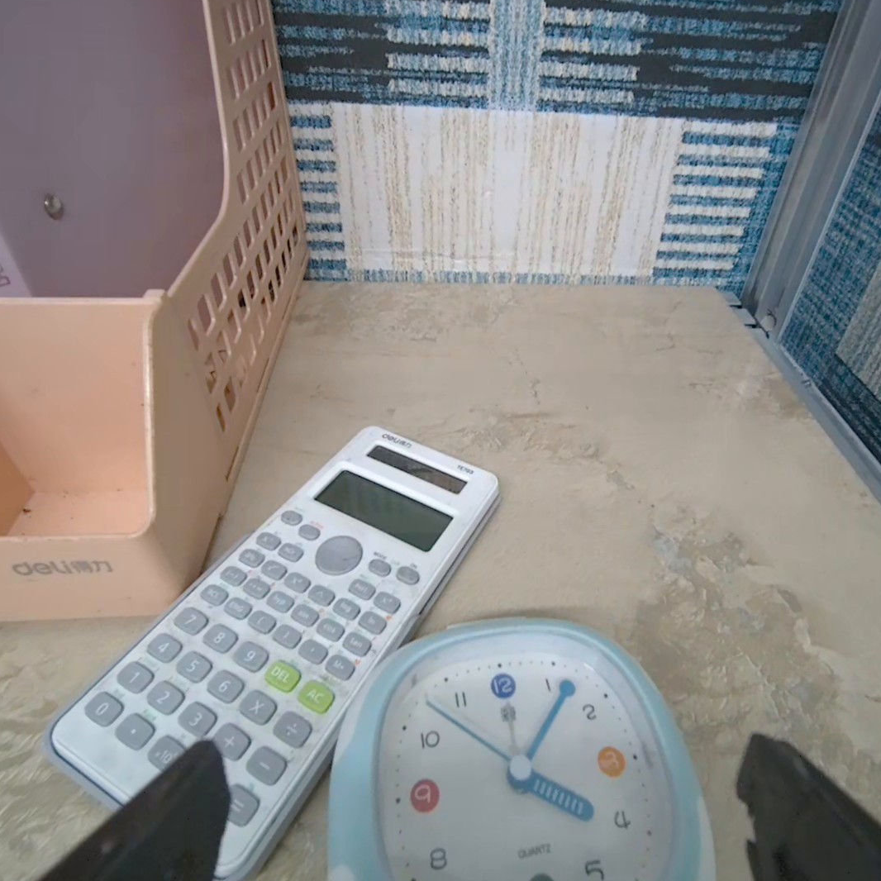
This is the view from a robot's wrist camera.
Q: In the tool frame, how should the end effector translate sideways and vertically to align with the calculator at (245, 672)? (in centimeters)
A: 8.5 cm to the left / 5.6 cm down
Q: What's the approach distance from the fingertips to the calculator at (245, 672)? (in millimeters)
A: About 78 mm
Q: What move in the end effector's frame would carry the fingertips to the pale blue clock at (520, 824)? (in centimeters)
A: 0.7 cm to the right / 5.8 cm down / 3.1 cm forward
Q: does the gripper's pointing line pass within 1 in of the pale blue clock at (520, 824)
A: No
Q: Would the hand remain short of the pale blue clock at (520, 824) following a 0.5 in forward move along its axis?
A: Yes
